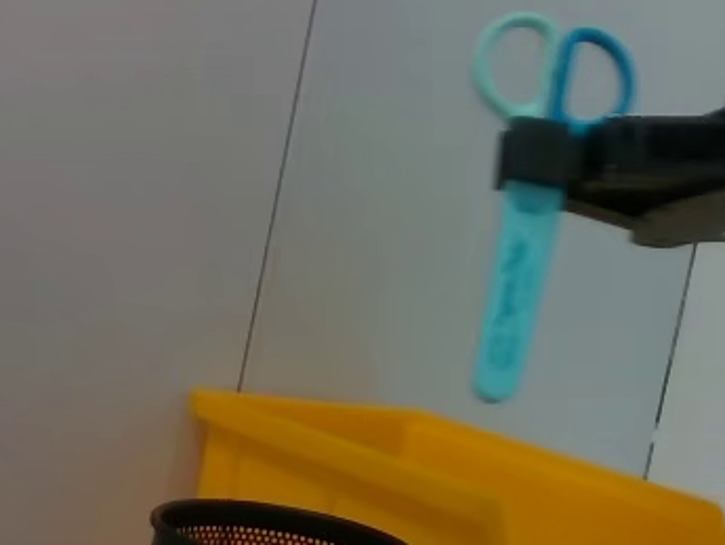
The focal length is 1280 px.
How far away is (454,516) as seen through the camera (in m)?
0.440

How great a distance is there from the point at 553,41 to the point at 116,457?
339mm

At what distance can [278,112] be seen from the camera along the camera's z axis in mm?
574

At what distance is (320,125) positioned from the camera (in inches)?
23.41

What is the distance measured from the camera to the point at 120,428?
53.4 cm

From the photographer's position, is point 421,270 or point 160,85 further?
point 421,270

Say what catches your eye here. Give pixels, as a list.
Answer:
- blue-handled scissors [522,228]

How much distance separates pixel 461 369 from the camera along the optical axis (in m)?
0.705

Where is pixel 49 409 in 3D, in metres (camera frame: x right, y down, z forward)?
(-0.122, 0.054, 0.507)

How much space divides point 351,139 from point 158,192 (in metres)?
0.116

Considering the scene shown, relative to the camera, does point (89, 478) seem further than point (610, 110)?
No

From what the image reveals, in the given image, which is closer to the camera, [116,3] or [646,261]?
[116,3]

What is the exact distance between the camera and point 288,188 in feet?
1.922

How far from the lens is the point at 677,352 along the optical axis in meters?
0.888

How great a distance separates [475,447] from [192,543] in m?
0.274

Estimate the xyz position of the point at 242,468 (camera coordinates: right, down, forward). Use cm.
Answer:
(-5.0, 8.2, 53.2)

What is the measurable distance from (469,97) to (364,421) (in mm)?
182

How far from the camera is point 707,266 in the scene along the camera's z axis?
0.882 metres
